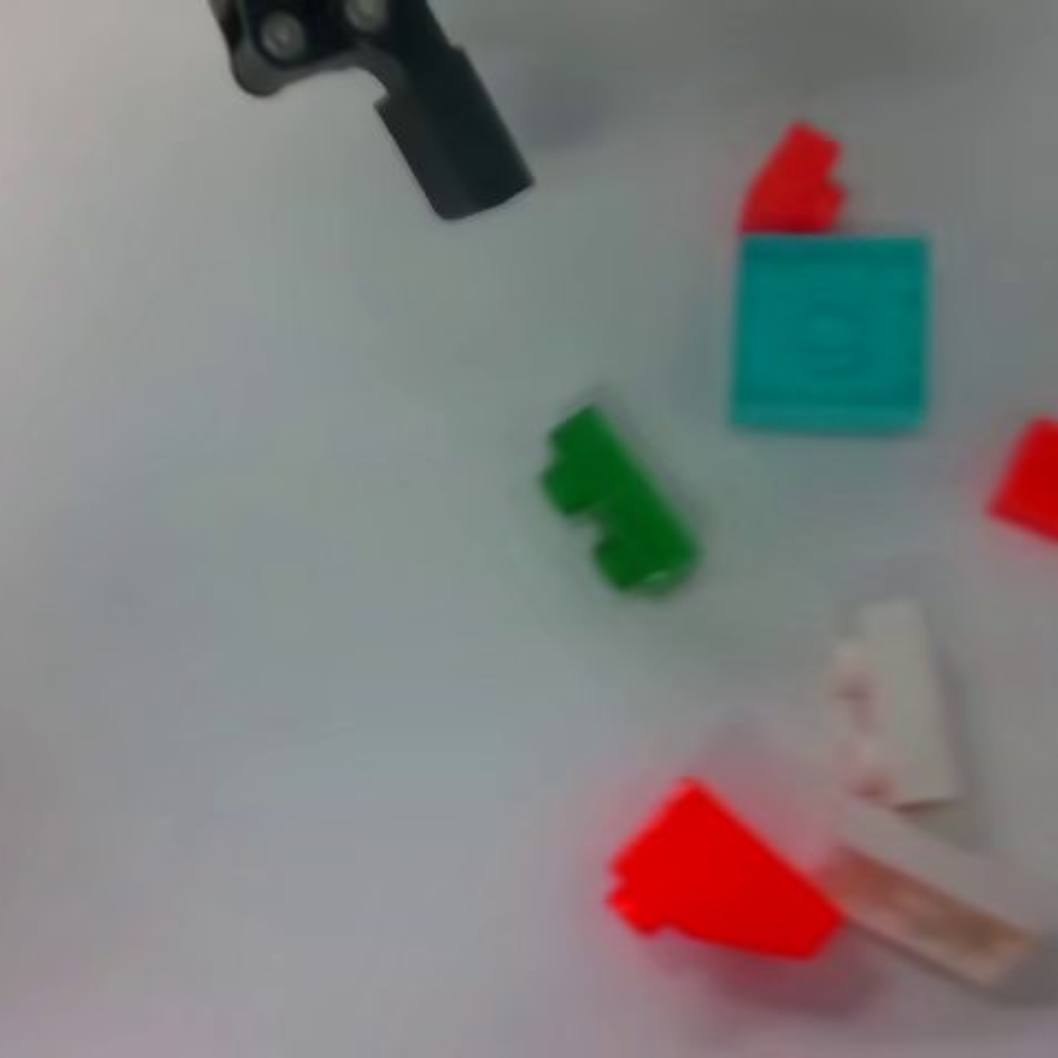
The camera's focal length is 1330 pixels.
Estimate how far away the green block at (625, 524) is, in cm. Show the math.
Real size ≈ 3.2 cm
Opposite edges: (556, 430), (671, 586)
Size in the image = √((671 - 556)² + (586 - 430)²) = 194 px
Depth = focal length × real size / size in the image = 1330 × 3.2 / 194 = 21.9 cm
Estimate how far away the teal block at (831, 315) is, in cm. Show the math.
Real size ≈ 3.3 cm
Opposite edges: (828, 430), (834, 236)
Size in the image = √((834 - 828)² + (430 - 236)²) = 194 px
Depth = focal length × real size / size in the image = 1330 × 3.3 / 194 = 22.6 cm
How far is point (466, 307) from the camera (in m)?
0.237
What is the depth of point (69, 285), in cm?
24.1
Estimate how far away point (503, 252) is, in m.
0.239
